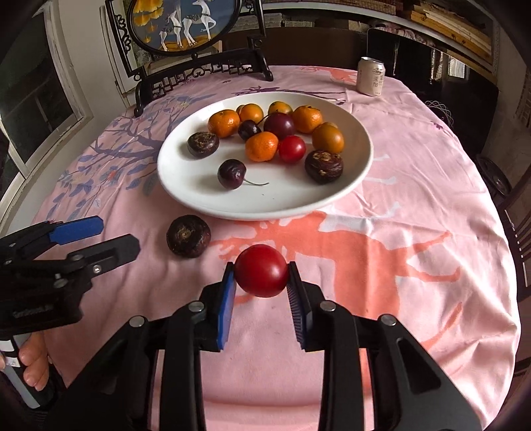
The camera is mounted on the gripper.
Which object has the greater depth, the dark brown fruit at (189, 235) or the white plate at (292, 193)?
That's the white plate.

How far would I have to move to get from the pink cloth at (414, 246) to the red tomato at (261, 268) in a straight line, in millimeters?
They're about 149 mm apart.

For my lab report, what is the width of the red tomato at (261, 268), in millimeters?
I'd estimate 30 mm.

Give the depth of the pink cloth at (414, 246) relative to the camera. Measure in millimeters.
It's about 151 mm away.

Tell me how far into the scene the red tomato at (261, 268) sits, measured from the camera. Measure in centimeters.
Maybe 10.8 cm.

